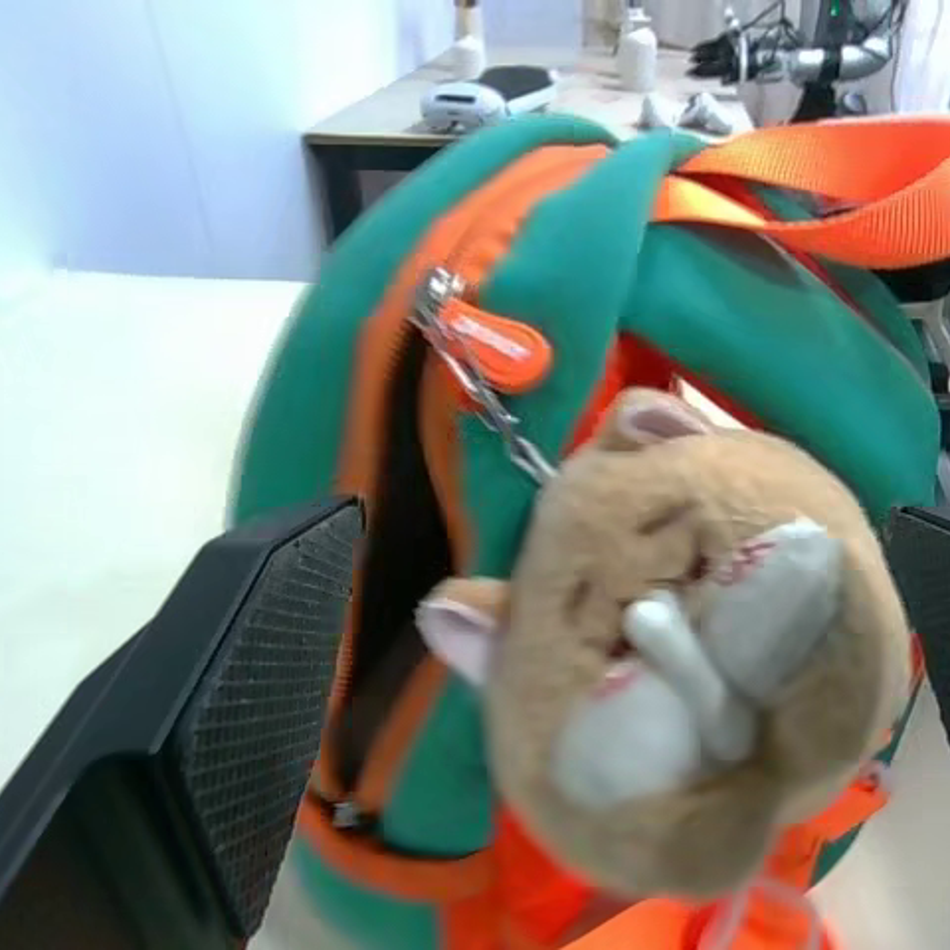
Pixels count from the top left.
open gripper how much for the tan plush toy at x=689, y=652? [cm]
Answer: 7.2 cm.
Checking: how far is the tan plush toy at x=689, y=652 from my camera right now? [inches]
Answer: 4.2 in.
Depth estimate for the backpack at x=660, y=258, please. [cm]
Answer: 16.9 cm.
